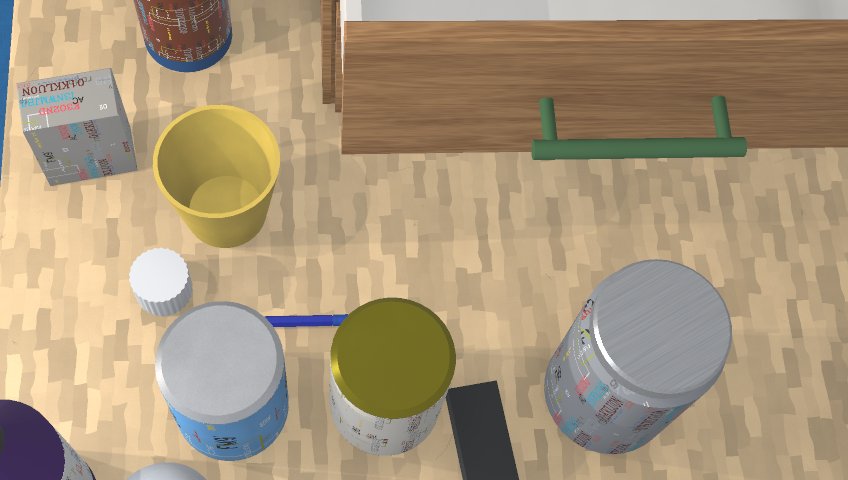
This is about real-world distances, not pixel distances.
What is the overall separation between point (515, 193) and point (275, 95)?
0.191 meters

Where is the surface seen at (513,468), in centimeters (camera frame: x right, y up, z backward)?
(5.8, -14.7, -76.7)

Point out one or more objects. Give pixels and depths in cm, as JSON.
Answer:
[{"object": "jar", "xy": [637, 356], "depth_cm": 66.3}, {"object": "cup", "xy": [218, 172], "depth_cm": 84.0}]

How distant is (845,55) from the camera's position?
2.054ft

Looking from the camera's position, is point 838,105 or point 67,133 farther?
point 67,133

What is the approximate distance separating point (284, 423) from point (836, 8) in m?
0.440

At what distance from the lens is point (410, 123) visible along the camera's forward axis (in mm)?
671

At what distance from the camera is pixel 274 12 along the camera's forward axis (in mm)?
904

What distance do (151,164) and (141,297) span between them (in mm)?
114

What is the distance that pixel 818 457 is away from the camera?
0.805 m

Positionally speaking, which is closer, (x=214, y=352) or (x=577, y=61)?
(x=577, y=61)

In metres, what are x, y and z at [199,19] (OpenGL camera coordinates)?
(-0.155, 0.152, -0.820)

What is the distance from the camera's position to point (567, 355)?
2.376ft

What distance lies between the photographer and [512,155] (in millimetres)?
873

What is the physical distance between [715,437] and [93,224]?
45.2cm

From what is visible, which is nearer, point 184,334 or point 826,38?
point 826,38

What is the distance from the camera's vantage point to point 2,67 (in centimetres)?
187.4

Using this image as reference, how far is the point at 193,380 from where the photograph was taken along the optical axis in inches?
26.74
